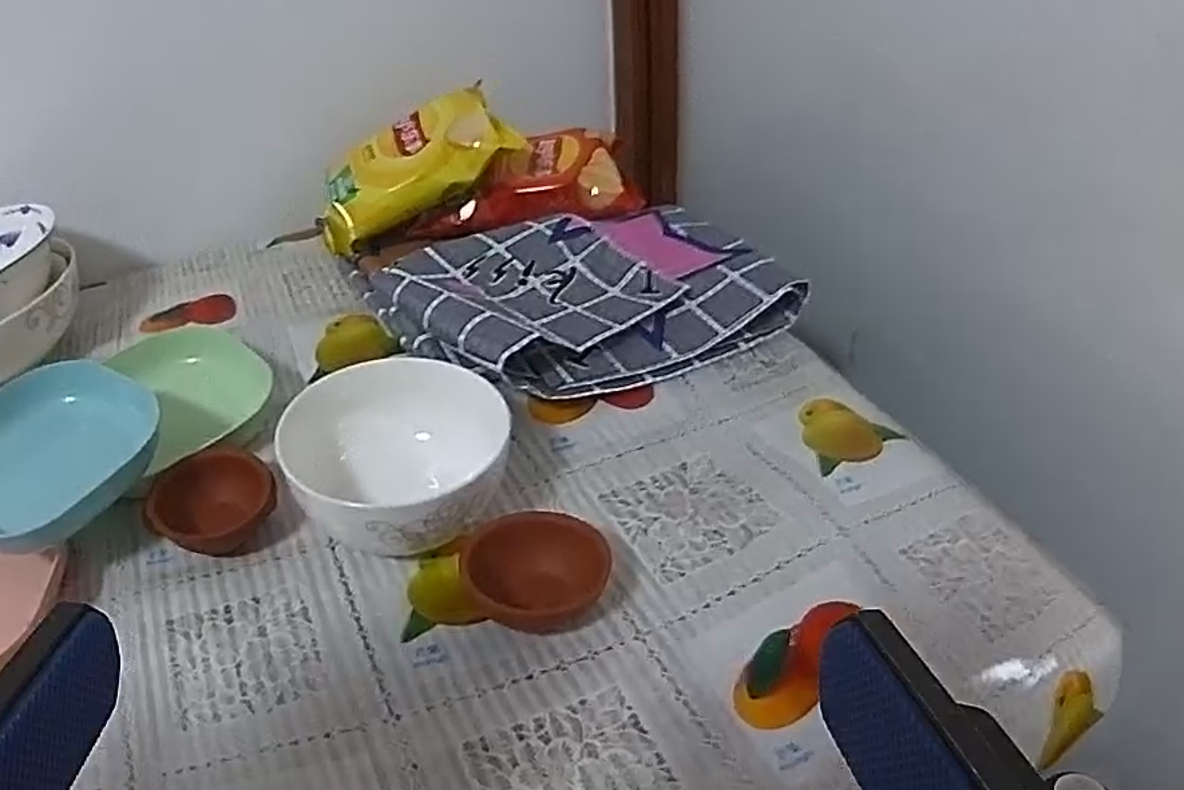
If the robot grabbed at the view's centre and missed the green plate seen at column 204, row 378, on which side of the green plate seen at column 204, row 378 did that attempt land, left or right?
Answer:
Right
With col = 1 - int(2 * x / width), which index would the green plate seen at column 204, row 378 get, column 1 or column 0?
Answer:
Column 1
